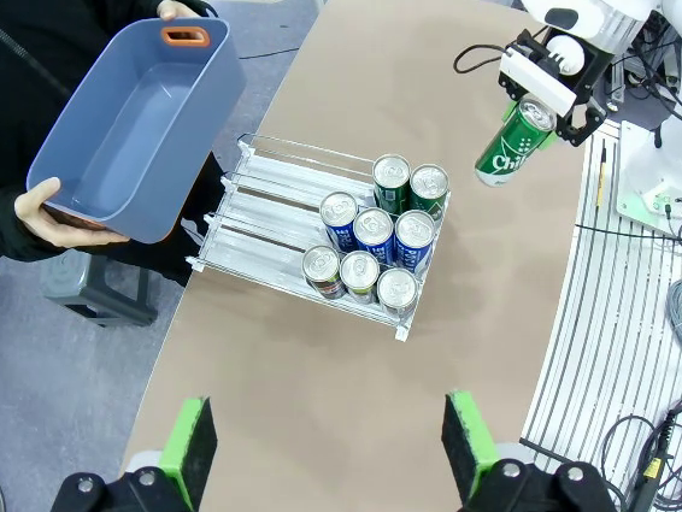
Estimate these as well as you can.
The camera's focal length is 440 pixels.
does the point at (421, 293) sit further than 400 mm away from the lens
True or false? true
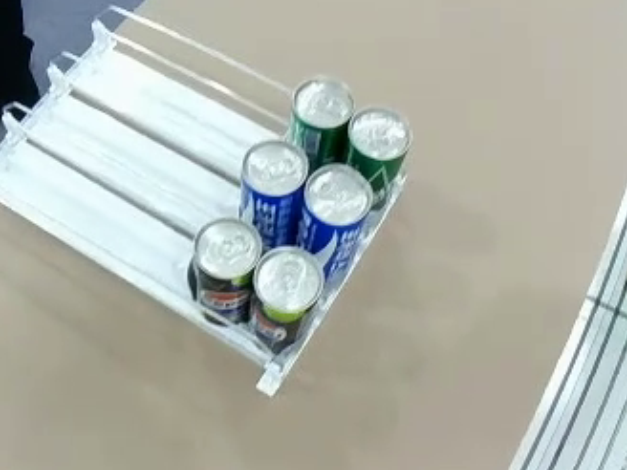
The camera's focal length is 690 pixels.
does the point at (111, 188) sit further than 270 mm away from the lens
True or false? true
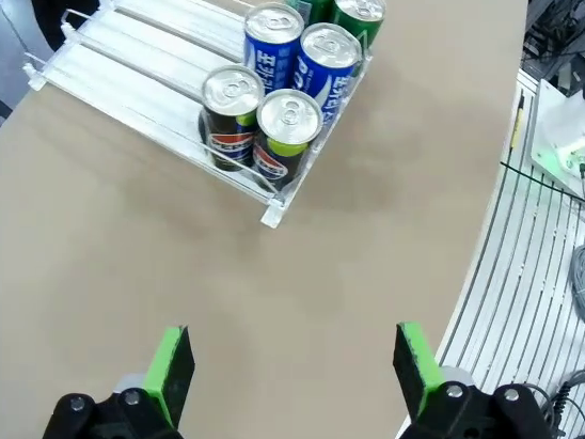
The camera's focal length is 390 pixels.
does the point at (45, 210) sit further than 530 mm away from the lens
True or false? false
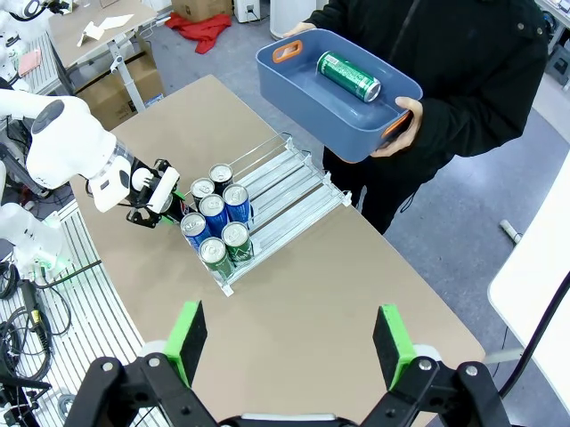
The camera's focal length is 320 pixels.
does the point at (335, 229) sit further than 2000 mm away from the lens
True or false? false
